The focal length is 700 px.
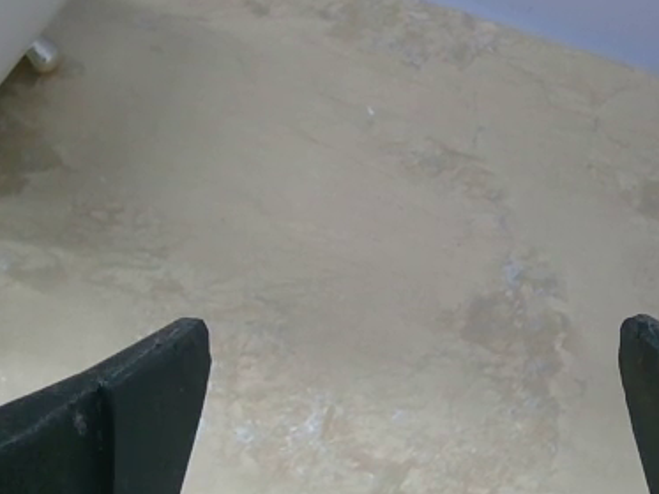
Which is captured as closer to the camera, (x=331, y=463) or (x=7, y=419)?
(x=7, y=419)

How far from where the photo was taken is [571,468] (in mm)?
442

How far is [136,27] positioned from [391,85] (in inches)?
8.14

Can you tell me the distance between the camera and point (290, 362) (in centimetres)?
45.6

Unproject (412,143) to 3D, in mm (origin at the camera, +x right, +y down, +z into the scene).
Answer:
(67, -82, 552)

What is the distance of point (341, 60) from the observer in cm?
58.3

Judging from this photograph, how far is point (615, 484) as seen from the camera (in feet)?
1.442

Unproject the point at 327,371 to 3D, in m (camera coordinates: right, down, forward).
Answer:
(0.000, 0.081, 0.456)

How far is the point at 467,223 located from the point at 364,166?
0.294 ft

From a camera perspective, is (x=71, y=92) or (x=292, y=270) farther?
(x=71, y=92)

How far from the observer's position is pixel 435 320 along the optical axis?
0.482 metres

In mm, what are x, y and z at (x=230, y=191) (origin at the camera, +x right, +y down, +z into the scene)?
(-70, -40, 512)

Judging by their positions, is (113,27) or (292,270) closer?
(292,270)

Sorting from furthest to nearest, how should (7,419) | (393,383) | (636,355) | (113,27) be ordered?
(113,27) > (393,383) > (636,355) > (7,419)

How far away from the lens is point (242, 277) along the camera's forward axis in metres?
0.481

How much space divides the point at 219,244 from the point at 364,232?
0.102 metres

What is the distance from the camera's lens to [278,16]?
1.962 feet

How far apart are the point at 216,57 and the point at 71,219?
0.577 feet

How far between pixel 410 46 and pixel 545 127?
5.36 inches

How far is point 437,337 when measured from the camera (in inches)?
18.74

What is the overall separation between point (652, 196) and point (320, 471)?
0.356m

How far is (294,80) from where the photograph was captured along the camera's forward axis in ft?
1.862

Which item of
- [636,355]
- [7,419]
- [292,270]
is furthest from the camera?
[292,270]
